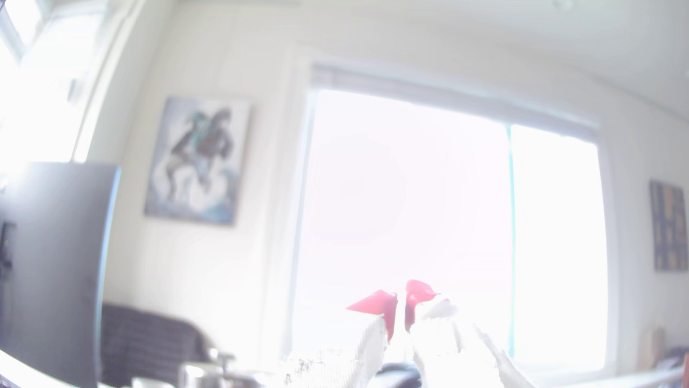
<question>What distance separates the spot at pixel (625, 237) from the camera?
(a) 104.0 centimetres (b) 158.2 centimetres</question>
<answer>b</answer>
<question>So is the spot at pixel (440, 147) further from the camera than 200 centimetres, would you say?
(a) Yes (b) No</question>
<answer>b</answer>
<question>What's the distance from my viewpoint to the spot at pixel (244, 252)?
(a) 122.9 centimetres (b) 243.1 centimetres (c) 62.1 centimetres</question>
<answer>a</answer>
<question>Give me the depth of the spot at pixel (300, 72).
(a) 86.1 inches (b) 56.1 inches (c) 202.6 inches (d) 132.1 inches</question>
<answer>b</answer>
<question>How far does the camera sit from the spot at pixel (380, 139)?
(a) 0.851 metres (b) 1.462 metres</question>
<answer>b</answer>
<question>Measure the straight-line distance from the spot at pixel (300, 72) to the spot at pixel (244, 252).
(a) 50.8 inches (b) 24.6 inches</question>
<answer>b</answer>
